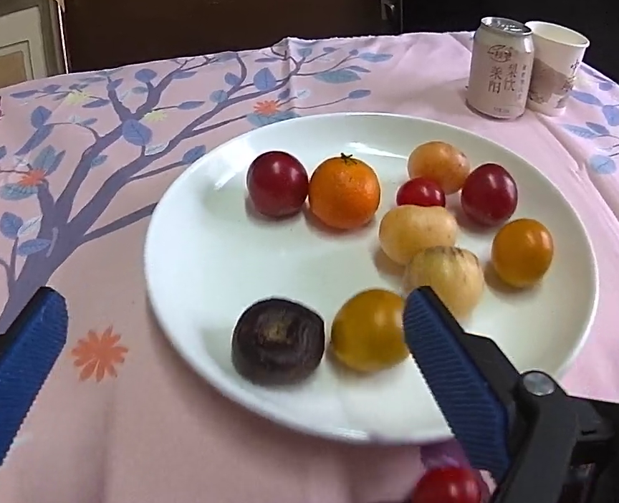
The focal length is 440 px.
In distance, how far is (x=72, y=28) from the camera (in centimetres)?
88.0

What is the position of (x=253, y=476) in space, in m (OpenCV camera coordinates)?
(-0.020, 0.098, 0.172)

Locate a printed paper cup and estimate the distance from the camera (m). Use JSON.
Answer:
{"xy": [554, 66], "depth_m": 0.365}

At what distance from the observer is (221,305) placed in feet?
0.753

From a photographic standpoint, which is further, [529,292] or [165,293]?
[529,292]

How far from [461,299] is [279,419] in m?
0.100

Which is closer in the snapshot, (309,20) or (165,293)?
(165,293)

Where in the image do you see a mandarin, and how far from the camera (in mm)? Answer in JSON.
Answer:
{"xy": [343, 190], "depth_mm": 255}

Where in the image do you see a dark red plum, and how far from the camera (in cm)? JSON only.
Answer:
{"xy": [277, 183], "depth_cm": 26.5}

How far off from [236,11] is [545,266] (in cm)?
99.6

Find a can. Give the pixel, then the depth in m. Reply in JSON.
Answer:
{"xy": [498, 69], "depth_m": 0.366}

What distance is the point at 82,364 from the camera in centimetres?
20.4

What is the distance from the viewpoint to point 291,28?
101.0cm

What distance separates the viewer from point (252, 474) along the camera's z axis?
173 millimetres

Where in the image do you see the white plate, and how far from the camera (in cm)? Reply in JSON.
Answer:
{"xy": [198, 274], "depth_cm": 23.9}

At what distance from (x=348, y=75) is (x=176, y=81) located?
0.193 m

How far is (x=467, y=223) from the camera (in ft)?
0.919

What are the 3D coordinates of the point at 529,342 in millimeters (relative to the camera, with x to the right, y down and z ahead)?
(115, 51, 207)

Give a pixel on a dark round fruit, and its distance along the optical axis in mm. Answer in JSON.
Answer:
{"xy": [277, 342], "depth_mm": 187}

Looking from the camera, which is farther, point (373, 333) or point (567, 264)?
point (567, 264)

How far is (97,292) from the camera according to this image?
23.8 centimetres

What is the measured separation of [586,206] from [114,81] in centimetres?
50.7

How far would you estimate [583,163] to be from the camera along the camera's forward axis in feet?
1.103
